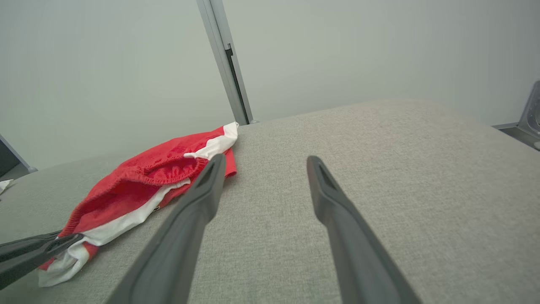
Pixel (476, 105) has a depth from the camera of 68 centimetres.
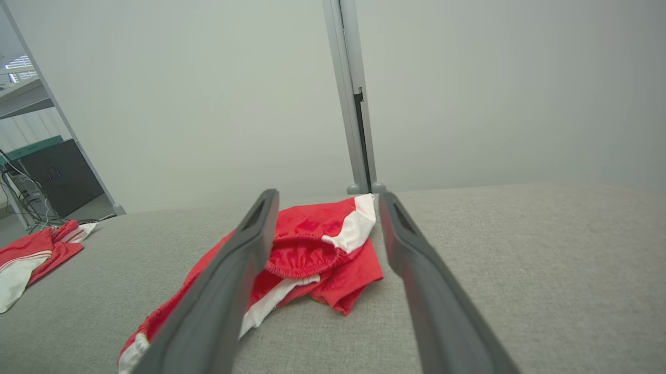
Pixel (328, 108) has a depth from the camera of 64 centimetres.
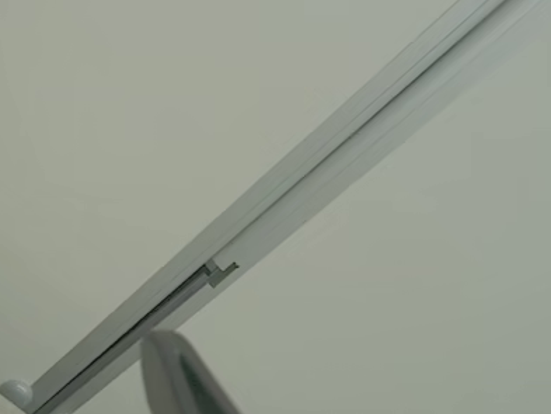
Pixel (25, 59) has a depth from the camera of 62 centimetres.
